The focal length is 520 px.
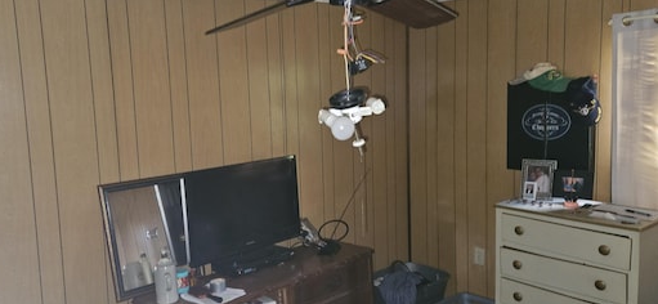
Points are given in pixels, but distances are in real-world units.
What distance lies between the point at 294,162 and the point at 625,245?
1719mm

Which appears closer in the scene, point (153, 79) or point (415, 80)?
point (153, 79)

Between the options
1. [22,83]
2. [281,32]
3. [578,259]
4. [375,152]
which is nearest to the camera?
[22,83]

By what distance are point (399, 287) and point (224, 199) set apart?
1281 millimetres

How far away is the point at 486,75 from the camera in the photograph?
3.35 meters

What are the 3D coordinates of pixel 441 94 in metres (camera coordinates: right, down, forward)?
(0.78, -0.40, 3.62)

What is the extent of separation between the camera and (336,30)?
339 centimetres

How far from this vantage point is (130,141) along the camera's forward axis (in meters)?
2.53

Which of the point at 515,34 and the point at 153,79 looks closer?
the point at 153,79

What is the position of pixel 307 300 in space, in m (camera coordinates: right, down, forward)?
(-0.11, 0.77, 2.70)

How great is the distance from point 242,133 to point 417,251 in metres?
1.76

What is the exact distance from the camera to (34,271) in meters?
2.28

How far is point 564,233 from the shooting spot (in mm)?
2623

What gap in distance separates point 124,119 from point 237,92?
0.66 metres

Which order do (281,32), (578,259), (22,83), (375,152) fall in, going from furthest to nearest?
(375,152)
(281,32)
(578,259)
(22,83)

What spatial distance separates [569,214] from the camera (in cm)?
263

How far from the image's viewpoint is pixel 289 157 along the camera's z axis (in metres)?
3.01

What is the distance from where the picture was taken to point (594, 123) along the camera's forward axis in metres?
2.85

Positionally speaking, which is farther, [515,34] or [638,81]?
[515,34]

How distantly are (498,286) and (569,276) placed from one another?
1.36ft

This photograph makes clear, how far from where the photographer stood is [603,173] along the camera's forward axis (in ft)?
9.44

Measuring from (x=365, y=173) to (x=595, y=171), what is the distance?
1439 millimetres

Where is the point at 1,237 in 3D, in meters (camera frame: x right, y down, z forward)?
(-1.40, 0.37, 2.19)
